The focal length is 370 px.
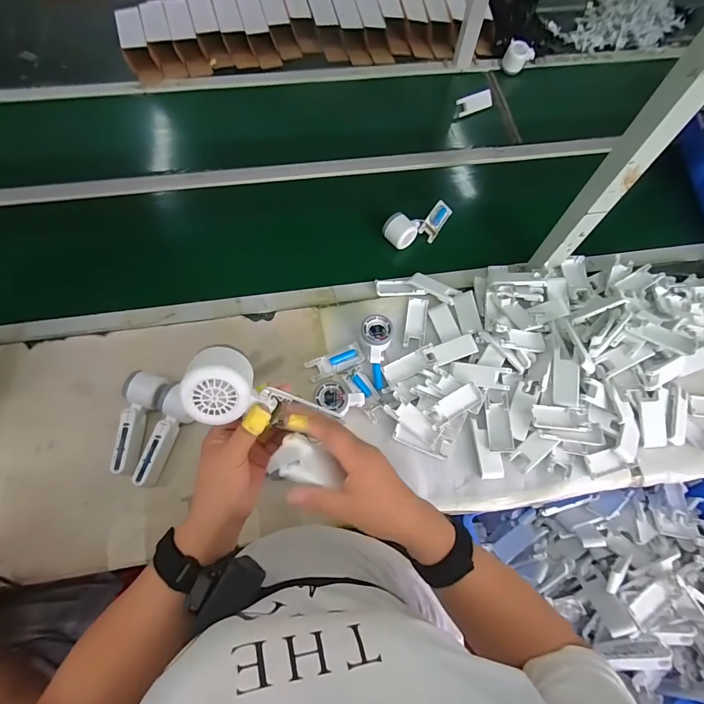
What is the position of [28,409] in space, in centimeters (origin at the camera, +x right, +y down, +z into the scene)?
(-55.1, 9.8, 63.4)

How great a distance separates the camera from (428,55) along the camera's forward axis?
982mm

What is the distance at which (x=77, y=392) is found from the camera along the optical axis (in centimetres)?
63.4

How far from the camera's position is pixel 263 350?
68.5 cm

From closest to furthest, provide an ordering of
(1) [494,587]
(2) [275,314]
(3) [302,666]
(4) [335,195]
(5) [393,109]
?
(3) [302,666] → (1) [494,587] → (2) [275,314] → (4) [335,195] → (5) [393,109]

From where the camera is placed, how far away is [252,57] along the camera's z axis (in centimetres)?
94.9

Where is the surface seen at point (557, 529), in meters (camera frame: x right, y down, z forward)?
(0.366, 0.316, 0.661)

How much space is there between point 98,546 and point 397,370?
541 mm

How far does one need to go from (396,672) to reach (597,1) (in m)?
1.52

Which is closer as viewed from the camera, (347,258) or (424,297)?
(424,297)

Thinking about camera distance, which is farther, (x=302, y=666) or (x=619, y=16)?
(x=619, y=16)

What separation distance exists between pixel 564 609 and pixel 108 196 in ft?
4.22

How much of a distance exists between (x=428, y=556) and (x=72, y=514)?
0.56 metres

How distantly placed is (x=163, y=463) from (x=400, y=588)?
16.21 inches

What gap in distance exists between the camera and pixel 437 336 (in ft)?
2.29

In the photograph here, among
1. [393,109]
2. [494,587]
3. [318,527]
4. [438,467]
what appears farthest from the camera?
[393,109]

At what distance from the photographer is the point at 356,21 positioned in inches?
36.85

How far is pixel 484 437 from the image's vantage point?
2.058 feet

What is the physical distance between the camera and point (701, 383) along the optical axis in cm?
65.8

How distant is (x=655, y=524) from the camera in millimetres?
670

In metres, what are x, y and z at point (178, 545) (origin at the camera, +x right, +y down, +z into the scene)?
(-0.149, 0.166, 0.319)

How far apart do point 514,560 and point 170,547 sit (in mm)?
605

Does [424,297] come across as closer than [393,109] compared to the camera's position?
Yes
